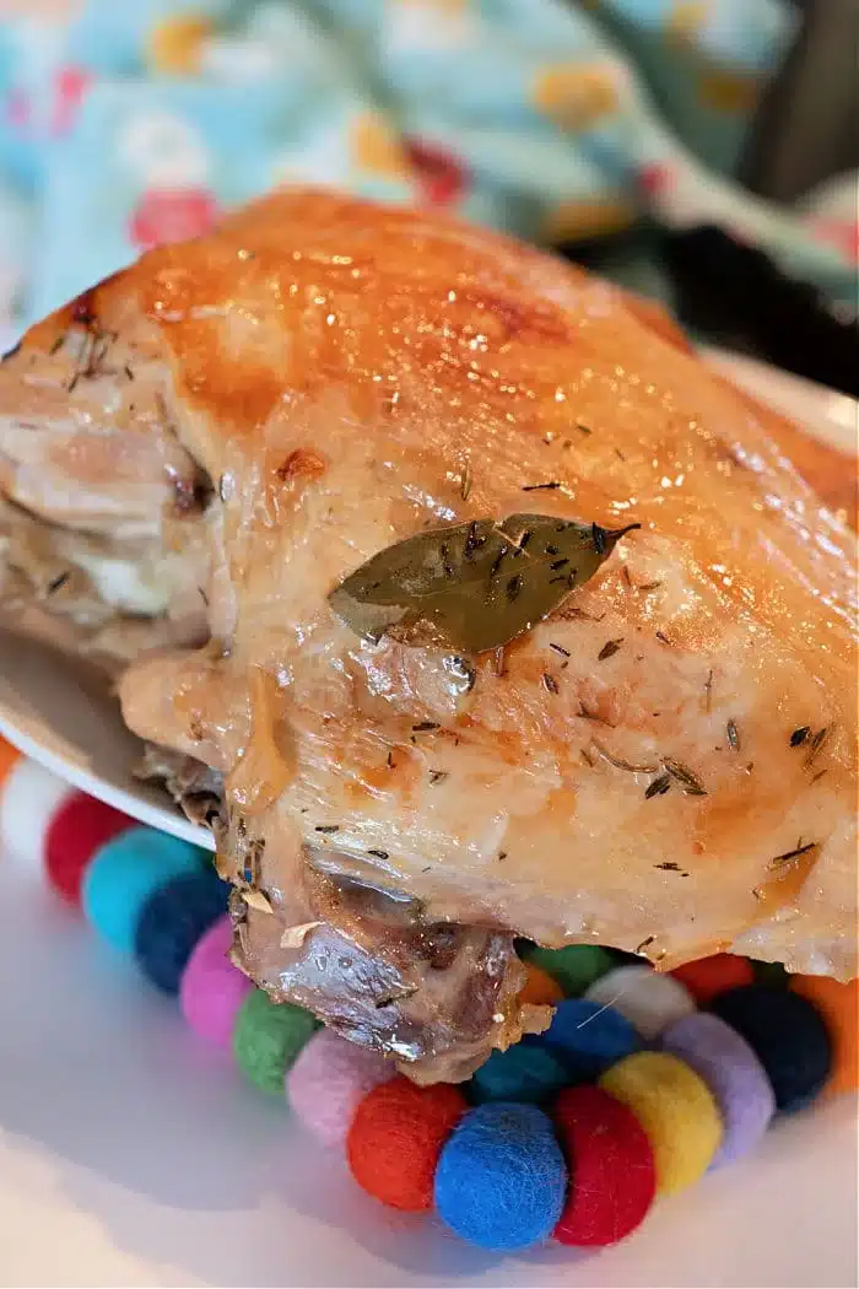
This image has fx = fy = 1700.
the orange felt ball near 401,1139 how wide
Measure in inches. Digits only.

0.7

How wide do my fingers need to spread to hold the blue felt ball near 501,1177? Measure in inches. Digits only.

0.9

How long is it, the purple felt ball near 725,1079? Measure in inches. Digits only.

0.9

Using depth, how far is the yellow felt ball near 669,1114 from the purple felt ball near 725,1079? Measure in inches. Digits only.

0.5

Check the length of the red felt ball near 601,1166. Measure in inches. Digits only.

0.9

